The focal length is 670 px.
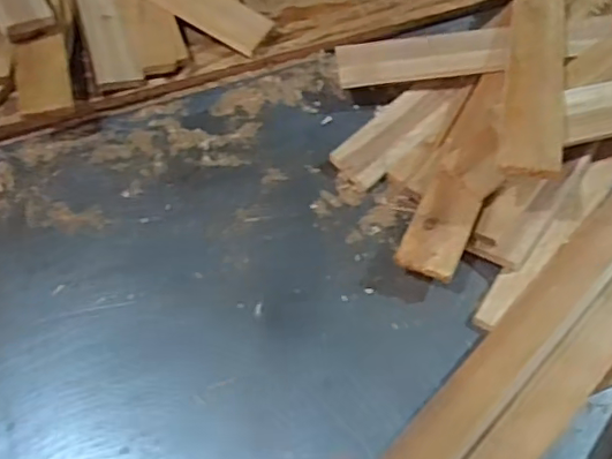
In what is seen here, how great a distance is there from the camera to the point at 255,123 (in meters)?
0.802

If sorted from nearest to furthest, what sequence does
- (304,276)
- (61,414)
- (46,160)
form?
(61,414), (304,276), (46,160)

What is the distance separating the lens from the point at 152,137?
31.08 inches

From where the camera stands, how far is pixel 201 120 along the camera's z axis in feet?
2.648

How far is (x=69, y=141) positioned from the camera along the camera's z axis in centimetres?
78.7

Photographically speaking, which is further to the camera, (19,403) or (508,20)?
(508,20)

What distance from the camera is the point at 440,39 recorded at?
30.38 inches

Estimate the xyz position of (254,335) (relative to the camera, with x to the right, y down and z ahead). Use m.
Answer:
(-0.052, 0.105, 0.671)

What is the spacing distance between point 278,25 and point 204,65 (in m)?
0.114

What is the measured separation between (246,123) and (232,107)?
0.030 metres

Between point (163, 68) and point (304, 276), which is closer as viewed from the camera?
point (304, 276)

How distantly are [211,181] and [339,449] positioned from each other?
0.324 metres

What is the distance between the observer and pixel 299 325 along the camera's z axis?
26.56 inches

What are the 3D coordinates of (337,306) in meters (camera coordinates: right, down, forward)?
(0.032, 0.079, 0.686)

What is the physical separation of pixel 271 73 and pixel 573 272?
1.422 ft

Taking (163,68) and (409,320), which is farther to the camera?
(163,68)

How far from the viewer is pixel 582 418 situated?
61.3 centimetres

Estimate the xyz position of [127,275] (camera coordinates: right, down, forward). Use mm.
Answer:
(-187, 47, 705)

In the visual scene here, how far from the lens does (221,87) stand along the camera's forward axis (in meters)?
0.823

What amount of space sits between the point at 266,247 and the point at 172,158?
0.162 metres

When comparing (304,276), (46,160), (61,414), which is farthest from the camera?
(46,160)

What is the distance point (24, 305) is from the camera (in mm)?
691

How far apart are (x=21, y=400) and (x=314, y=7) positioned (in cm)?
58.7
